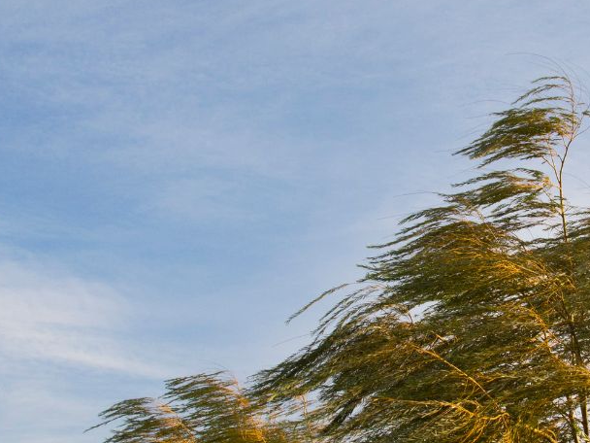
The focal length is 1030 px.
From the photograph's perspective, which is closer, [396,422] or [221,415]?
[396,422]

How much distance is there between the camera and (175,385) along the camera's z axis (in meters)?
22.6

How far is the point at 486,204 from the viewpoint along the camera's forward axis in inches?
534

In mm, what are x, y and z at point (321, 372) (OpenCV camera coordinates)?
(357, 2020, 13707)

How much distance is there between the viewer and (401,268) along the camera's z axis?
13.2 meters

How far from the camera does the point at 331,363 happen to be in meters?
13.6

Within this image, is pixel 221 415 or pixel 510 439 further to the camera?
pixel 221 415

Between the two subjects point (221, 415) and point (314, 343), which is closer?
point (314, 343)

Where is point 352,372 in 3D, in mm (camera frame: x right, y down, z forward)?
(755, 1980, 13401)

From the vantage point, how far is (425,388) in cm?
1204

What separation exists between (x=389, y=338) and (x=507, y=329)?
5.59 ft

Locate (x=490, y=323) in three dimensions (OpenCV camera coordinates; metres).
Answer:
(2.37, 1.23, 12.28)

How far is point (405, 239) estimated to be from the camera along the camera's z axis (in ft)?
44.1

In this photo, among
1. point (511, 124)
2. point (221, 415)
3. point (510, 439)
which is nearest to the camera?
point (510, 439)

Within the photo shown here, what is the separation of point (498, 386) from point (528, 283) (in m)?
1.43

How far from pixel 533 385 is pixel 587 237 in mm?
2459

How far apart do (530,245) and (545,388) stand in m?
2.23

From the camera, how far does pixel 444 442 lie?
11314mm

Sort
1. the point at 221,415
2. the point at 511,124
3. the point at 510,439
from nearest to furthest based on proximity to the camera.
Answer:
1. the point at 510,439
2. the point at 511,124
3. the point at 221,415

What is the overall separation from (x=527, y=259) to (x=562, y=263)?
1.76 feet

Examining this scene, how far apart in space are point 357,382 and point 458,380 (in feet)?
5.82

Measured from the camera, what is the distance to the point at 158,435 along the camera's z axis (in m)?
22.1

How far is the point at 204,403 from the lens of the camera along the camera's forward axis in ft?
72.7
